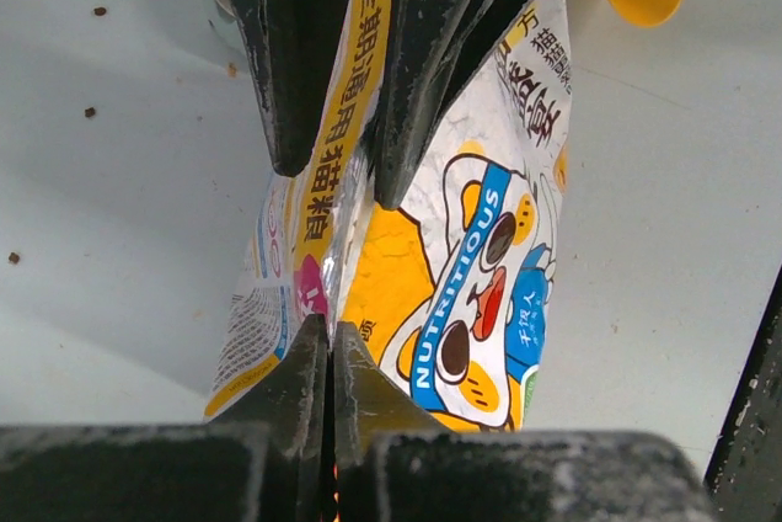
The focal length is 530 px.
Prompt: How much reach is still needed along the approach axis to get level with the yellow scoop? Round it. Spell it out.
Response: Twenty-nine centimetres

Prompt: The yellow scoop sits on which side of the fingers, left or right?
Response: Right

